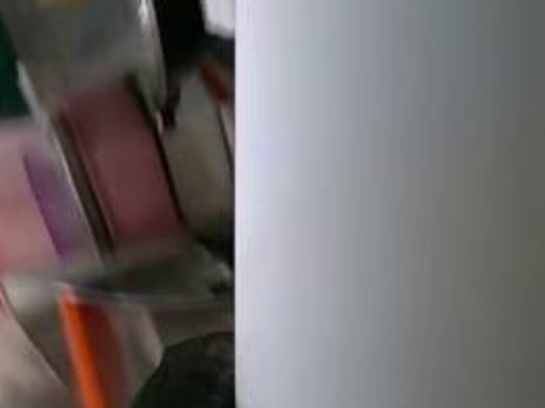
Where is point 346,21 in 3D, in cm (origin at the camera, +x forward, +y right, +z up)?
(6.9, 0.6, 1.4)

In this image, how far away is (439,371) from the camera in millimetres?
62

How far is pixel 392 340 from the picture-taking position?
2.47 inches

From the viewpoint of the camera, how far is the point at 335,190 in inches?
2.62

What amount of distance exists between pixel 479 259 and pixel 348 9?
2.3cm

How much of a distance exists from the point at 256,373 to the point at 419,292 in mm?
15

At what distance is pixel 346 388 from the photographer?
0.06 m

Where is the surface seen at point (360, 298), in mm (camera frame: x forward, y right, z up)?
(64, 7, -7)

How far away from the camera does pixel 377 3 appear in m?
0.07

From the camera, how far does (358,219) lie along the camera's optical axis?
0.215 feet

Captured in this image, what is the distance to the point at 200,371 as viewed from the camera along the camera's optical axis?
7.6 centimetres

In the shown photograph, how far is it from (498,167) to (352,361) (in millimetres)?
19

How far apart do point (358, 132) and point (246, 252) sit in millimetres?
14

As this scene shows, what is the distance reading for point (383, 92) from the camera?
0.07m

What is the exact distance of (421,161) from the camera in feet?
0.21

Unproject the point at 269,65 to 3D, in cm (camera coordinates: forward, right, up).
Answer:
(7.3, 0.0, 1.2)

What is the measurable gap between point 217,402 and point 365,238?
0.065 ft
